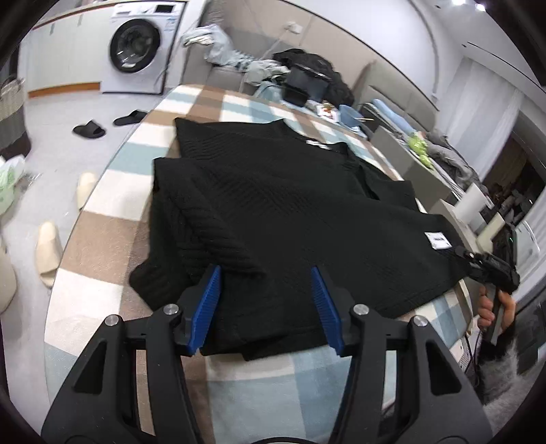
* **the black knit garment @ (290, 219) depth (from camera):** 0.21 meters
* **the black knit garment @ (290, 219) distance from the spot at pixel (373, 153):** 0.58 meters
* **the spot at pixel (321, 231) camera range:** 0.21 meters
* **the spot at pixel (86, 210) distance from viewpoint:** 0.15 meters
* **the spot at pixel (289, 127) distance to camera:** 0.41 meters
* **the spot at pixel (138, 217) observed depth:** 0.17 meters
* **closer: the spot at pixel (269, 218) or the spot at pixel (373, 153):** the spot at pixel (269, 218)
